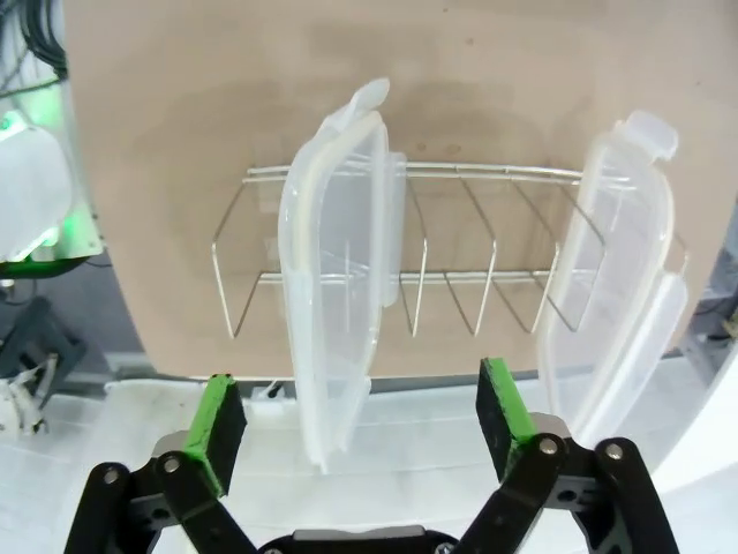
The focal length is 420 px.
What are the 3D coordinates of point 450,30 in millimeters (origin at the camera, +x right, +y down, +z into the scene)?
(52, -165, 235)

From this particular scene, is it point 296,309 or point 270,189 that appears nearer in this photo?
point 296,309

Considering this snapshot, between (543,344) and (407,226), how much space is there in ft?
0.49

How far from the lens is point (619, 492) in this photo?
7.4cm

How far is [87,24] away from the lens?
209 millimetres

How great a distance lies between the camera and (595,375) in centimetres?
20.3

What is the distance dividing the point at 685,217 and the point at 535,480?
0.37 m

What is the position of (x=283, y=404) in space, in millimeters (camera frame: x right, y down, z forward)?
(-337, 468, 1557)

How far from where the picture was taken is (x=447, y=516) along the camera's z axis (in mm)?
1179

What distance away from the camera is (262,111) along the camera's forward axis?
0.858ft

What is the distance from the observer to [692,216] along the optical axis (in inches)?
12.29

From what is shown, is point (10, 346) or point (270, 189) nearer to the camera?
point (270, 189)

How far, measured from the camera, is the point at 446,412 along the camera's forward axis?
1.55m

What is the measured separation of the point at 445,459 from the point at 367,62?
1380 mm

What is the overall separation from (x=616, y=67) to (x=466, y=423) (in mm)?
1449

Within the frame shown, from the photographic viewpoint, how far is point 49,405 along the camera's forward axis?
1.57 m
